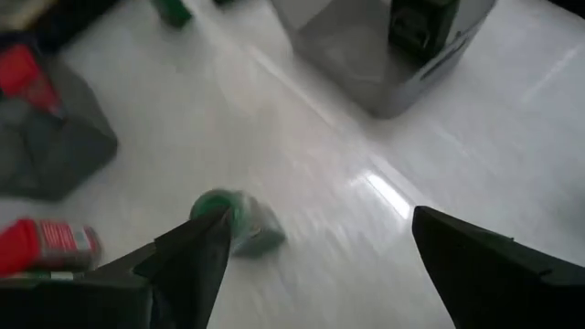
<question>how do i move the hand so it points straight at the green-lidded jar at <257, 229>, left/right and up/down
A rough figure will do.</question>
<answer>Correction is 4 cm to the left and 7 cm down.</answer>
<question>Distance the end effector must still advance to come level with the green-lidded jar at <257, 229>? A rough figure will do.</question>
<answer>Around 11 cm forward.</answer>
